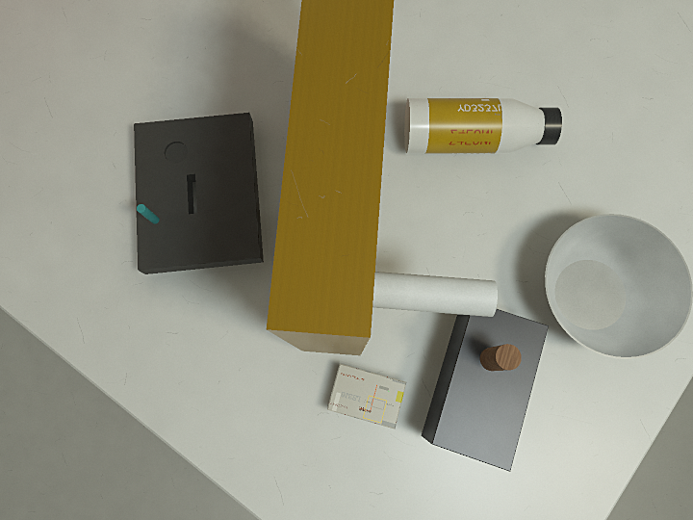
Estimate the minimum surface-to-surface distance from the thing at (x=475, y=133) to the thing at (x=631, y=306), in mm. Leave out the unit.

75

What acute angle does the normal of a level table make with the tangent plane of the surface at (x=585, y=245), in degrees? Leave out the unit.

27

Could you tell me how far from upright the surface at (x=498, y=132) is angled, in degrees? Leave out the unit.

52

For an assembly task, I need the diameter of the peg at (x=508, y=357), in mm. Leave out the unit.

16

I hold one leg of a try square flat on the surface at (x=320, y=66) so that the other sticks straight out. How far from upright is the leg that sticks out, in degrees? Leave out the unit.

0

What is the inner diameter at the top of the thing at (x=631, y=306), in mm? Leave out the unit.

102

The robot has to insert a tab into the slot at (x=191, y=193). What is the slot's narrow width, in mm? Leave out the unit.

7

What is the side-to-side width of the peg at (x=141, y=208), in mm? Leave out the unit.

7

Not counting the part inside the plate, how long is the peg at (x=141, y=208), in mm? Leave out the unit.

31

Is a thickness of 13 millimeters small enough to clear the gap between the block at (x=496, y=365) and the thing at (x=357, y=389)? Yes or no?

Yes

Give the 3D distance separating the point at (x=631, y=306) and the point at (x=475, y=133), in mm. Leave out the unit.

182

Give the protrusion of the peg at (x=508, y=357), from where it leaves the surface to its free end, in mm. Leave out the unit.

42

